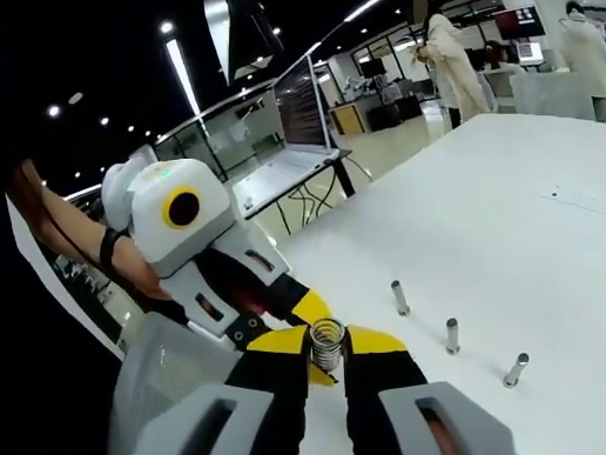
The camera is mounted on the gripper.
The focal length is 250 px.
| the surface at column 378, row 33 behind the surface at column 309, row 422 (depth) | 416.6 cm |
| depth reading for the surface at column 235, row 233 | 18.5 cm |
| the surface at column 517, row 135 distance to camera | 52.2 cm |
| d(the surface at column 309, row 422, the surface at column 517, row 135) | 89.1 cm |
